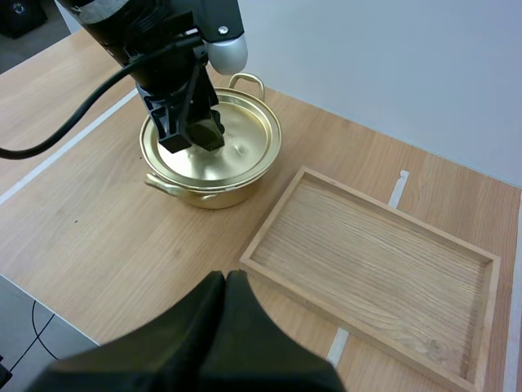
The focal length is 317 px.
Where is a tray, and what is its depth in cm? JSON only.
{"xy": [275, 214], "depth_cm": 38.3}
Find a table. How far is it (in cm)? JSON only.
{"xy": [98, 246], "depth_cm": 37.4}
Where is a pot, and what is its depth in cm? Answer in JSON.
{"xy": [214, 195], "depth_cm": 35.5}
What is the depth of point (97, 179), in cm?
42.8
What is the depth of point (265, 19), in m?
0.46
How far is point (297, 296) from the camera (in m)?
0.34
